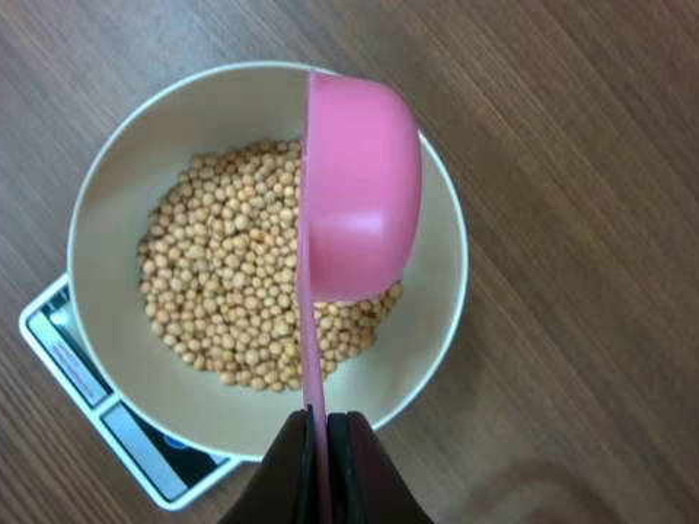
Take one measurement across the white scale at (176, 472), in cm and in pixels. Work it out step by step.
True span ≈ 15.3 cm
Edge pixels: (32, 303), (206, 491)
Span in the image = sqrt((206 - 32)^2 + (491 - 303)^2) = 256 px
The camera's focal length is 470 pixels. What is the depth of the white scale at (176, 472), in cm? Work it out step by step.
Depth = focal length * true span / span in the image = 470 * 15.3 / 256 = 28.1 cm
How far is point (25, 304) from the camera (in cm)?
29.6
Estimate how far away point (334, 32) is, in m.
0.307
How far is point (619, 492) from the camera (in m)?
0.299
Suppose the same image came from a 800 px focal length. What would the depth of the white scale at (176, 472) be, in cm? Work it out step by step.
Depth = focal length * true span / span in the image = 800 * 15.3 / 256 = 47.8 cm
